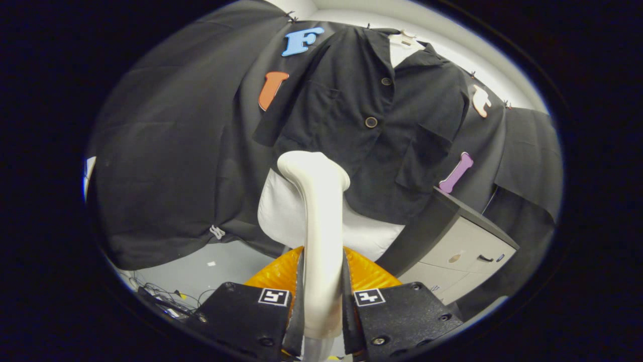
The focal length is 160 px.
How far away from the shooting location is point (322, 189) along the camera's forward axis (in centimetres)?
14.5

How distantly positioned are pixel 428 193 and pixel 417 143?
0.132m

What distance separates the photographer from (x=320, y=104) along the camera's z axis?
0.962 ft

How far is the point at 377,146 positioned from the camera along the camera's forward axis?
0.299m

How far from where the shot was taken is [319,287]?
9.0cm

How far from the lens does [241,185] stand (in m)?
0.965

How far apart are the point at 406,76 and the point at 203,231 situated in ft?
5.160

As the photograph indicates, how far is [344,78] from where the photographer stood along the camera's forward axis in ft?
0.909

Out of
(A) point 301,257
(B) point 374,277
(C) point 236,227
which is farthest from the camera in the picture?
(C) point 236,227

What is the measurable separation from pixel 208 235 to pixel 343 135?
141.5 centimetres

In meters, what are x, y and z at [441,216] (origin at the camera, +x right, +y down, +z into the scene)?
(0.245, 0.079, 0.271)

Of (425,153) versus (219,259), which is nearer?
(425,153)

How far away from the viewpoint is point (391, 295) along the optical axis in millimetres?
59

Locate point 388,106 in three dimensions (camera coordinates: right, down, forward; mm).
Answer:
(127, -181, 279)

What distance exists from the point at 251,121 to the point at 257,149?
0.626 feet

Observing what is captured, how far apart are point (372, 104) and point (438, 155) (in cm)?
18.8

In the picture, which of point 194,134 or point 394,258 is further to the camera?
point 194,134

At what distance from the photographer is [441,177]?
769 millimetres

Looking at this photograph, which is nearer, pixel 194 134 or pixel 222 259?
pixel 194 134

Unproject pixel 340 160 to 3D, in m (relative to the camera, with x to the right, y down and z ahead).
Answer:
(0.028, -0.051, 0.306)

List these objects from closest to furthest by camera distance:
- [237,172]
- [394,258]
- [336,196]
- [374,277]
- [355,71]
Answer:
[374,277], [336,196], [355,71], [394,258], [237,172]

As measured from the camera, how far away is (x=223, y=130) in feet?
2.451

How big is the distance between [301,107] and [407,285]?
0.356 metres
